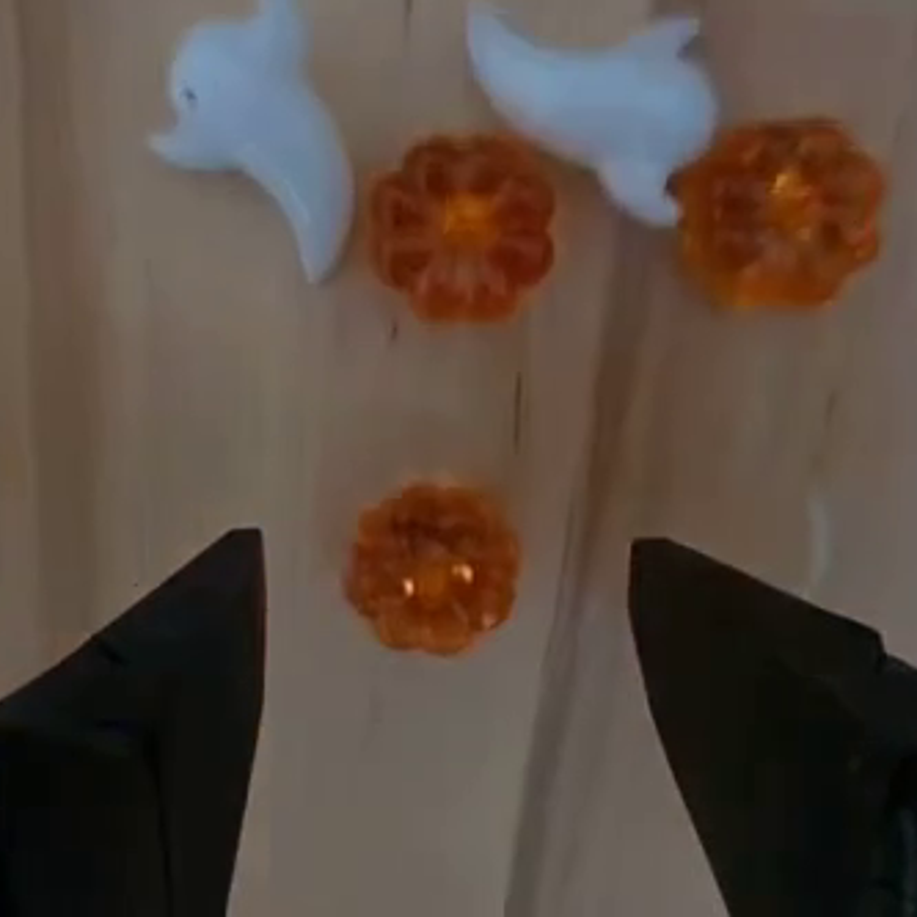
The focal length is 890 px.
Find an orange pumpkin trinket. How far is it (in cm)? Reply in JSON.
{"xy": [436, 543], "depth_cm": 11.9}
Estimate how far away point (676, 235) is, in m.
0.115
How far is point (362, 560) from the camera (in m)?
0.121
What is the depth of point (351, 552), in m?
0.124
